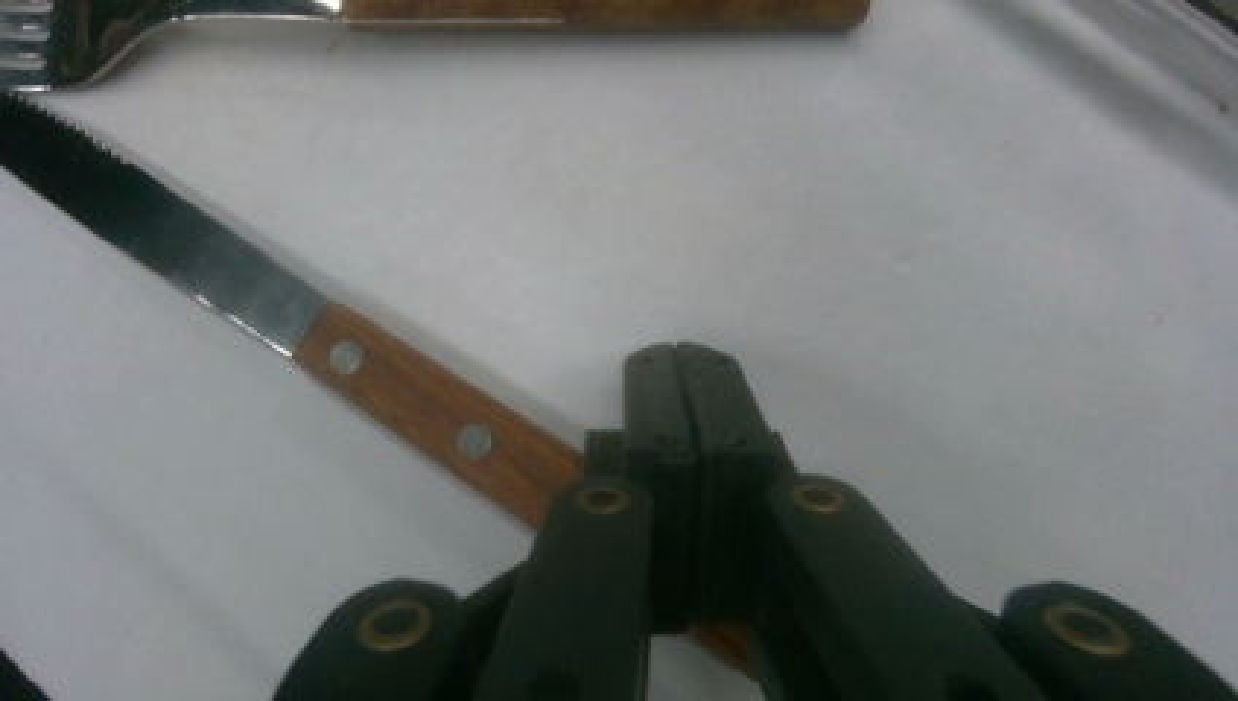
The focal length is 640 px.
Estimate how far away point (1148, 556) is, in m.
0.112
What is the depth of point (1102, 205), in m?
0.119
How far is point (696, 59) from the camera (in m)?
0.126
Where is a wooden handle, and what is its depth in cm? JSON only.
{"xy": [480, 439], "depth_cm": 9.1}
